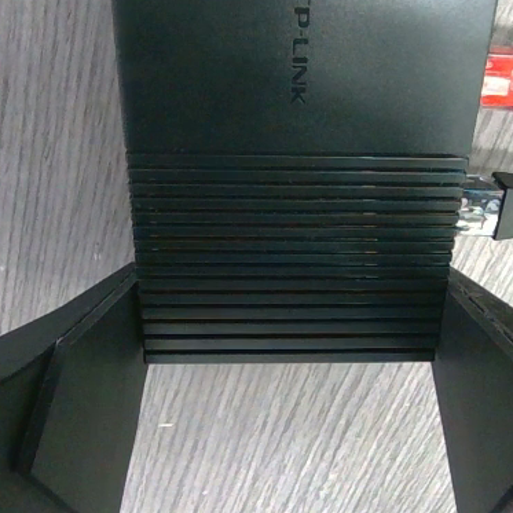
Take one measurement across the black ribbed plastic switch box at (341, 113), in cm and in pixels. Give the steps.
Physical size ≈ 6.3 cm
Opposite edges: (124, 115), (476, 113)
Apparent size = √((476 − 124)² + (115 − 113)²) = 352 px
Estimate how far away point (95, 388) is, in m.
0.105
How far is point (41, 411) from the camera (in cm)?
8.3
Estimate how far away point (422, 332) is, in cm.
13.0
